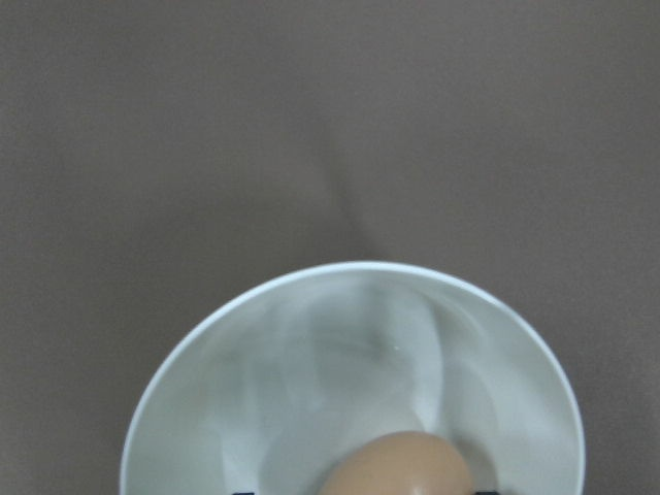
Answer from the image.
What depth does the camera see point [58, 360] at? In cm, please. 17.3 cm
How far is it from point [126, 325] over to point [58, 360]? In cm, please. 2.8 cm
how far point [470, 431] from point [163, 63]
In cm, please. 16.2 cm
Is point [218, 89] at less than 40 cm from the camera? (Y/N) Y
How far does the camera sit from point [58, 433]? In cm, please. 17.5 cm
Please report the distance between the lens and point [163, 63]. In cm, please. 16.6 cm
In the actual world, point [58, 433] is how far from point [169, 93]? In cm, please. 12.9 cm
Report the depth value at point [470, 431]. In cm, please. 15.7 cm
